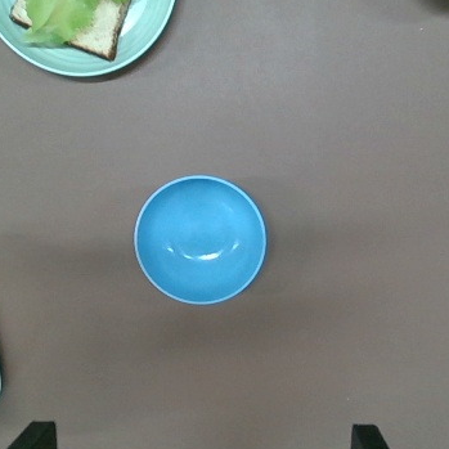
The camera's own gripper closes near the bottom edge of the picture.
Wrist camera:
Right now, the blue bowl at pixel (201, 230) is fifteen inches from the gripper tips.
